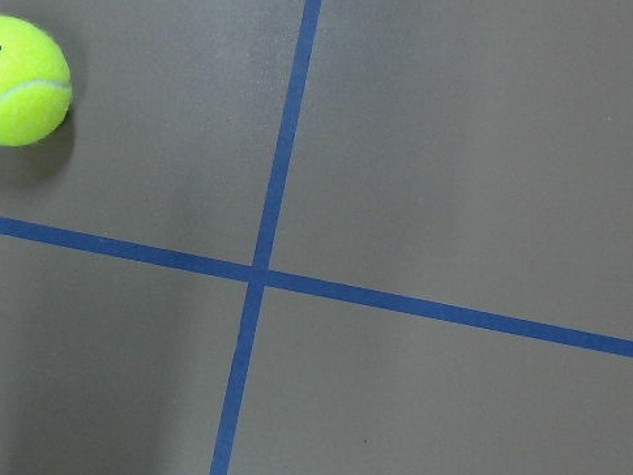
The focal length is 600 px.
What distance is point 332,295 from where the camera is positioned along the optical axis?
36.2 centimetres

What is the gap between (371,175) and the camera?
14.79 inches

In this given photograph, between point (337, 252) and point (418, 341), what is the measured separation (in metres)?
0.072

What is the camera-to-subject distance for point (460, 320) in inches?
14.56

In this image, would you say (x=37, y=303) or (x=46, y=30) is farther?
(x=46, y=30)

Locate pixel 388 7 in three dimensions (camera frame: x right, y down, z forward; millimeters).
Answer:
(45, -146, 393)

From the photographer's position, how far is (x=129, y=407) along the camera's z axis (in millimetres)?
338

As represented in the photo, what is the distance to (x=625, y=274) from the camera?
0.387m

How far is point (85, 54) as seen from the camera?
363 millimetres

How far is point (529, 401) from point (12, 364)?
30.3cm

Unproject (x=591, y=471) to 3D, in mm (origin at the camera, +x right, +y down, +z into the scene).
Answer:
(163, 139, 365)

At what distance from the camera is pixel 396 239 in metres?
0.372

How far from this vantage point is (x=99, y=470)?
0.331m

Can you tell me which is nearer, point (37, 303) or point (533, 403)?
point (37, 303)

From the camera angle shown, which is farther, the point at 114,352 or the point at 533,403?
the point at 533,403

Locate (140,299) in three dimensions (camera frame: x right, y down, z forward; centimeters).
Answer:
(-10.3, 3.6, 34.7)

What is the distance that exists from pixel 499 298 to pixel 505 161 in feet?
0.282

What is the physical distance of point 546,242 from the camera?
384 millimetres

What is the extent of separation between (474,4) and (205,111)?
0.611 ft

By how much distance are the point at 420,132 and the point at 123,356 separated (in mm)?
226

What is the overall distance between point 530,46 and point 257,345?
0.843 ft
